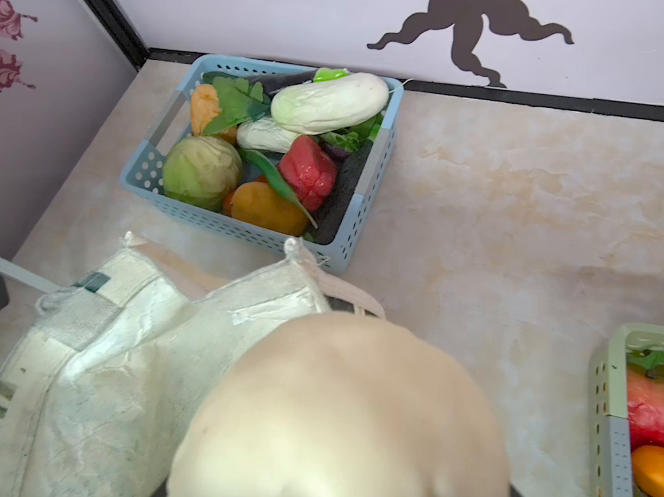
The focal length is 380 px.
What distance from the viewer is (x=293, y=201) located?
15.02 inches

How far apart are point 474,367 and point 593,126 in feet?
1.00

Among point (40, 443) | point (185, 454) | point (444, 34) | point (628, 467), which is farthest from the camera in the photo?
point (444, 34)

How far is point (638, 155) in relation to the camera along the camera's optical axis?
41.9cm

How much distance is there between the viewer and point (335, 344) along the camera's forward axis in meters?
0.08

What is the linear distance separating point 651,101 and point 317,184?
42.1 centimetres

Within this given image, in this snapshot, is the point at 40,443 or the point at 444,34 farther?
the point at 444,34

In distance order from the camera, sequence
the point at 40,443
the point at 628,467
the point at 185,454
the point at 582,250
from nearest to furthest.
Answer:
1. the point at 185,454
2. the point at 40,443
3. the point at 628,467
4. the point at 582,250

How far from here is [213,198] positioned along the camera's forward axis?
453 mm

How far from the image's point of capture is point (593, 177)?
420mm

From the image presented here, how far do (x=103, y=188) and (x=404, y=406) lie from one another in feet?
2.08

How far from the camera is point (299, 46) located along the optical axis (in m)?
0.60

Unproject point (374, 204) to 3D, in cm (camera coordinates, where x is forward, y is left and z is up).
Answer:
(46.4, -5.2, 5.0)

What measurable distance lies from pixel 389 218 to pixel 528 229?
151 millimetres

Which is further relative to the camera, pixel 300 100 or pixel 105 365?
pixel 300 100

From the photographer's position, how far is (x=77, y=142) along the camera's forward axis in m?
0.67

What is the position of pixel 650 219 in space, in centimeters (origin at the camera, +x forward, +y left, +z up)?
(38.8, -32.5, 2.8)

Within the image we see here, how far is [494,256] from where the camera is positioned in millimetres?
407

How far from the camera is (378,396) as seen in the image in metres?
0.07

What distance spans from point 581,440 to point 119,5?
2.847 ft

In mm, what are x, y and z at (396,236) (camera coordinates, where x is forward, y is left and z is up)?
(441, -74, 13)

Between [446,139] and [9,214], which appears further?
[9,214]

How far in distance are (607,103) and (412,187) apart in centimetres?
26.0
